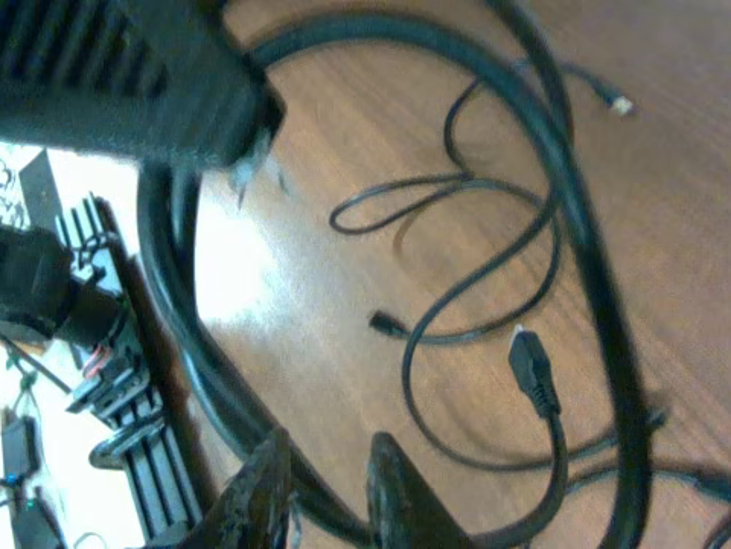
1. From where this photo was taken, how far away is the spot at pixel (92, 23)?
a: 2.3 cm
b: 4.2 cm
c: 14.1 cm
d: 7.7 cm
d
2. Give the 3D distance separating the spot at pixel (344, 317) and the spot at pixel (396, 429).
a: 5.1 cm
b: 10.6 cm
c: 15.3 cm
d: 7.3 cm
b
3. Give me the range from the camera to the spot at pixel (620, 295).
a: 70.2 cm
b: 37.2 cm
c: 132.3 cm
b
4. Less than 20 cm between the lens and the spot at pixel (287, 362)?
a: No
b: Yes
a
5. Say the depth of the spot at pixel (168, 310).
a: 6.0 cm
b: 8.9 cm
b
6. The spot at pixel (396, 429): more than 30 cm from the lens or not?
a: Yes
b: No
a
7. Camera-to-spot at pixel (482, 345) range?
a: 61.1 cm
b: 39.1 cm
b
